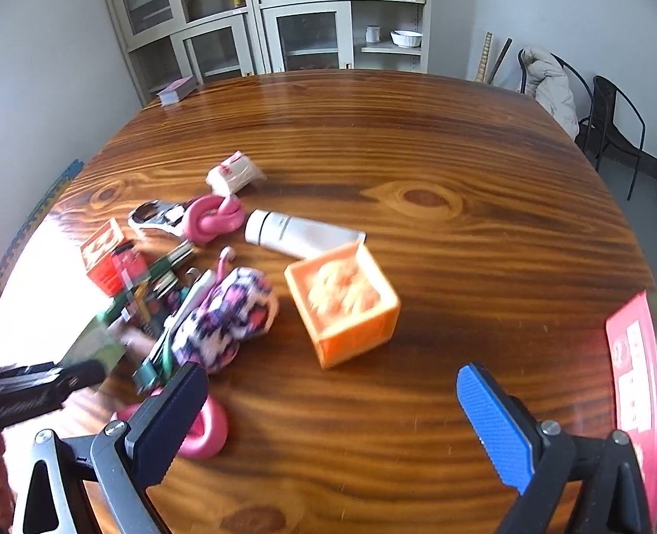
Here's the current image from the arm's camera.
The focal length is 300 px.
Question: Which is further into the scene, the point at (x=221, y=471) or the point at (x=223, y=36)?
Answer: the point at (x=223, y=36)

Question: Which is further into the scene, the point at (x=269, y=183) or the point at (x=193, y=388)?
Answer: the point at (x=269, y=183)

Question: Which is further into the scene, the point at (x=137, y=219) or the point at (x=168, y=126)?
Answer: the point at (x=168, y=126)

